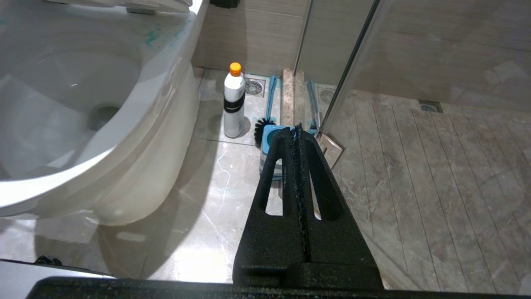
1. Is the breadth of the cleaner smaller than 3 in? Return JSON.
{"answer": true}
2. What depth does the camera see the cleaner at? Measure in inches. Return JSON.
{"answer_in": 31.3}
